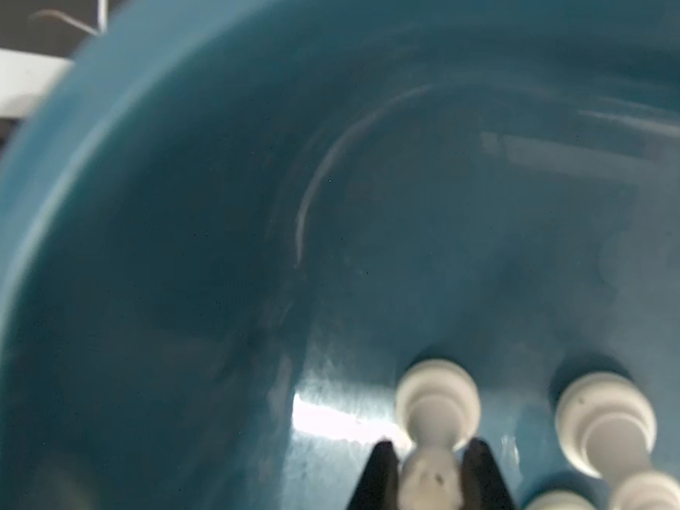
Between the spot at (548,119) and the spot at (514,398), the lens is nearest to the spot at (548,119).
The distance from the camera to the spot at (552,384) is 0.108 metres.
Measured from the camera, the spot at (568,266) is 0.099 metres away.
